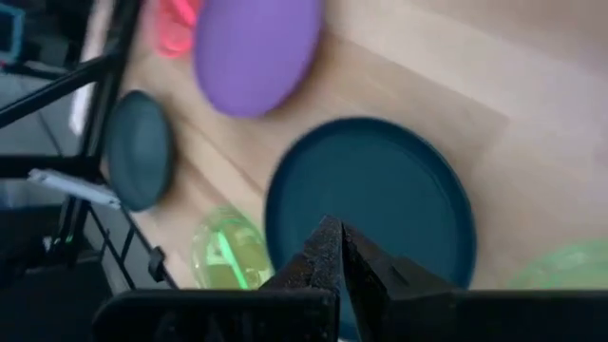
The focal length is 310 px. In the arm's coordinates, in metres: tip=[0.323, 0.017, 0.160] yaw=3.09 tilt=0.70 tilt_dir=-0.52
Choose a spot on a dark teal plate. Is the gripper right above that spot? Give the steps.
Dark teal plate: at (364, 174)
Spot straight below the gripper: (444, 186)
Gap right in the image ~ -0.070 m
Gap up in the image ~ 0.007 m
Image right, in the arm's axes = (cos(yaw), sin(yaw)) = (cos(3.09), sin(3.09)) = (-0.999, 0.052)
Image up, in the arm's axes = (-sin(yaw), cos(yaw)) = (-0.052, -0.999)
Move = gap right * image right + gap up * image up = -0.070 * (-0.999, 0.052) + 0.007 * (-0.052, -0.999) = (0.070, -0.011) m
Goal = tip + move = (0.323, 0.017) + (0.070, -0.011) = (0.393, 0.006) m
Length of the move = sqrt(0.070**2 + (-0.011)**2) = 0.071 m
Lined up (within 0.02 m)? 0.071 >= 0.02, so no
